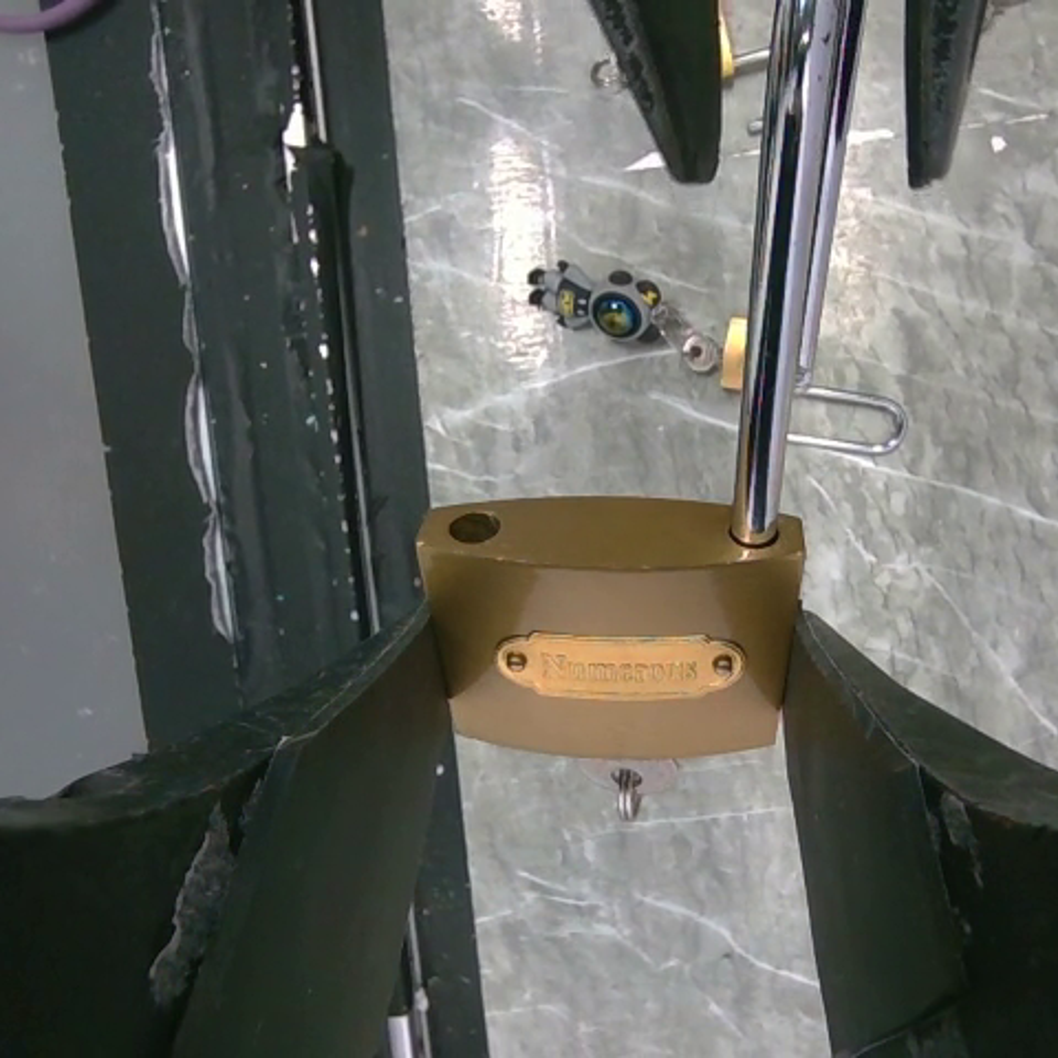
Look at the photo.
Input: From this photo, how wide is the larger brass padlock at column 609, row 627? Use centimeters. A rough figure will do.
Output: Roughly 5 centimeters.
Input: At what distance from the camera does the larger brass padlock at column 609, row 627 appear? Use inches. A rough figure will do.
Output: That's 5 inches.
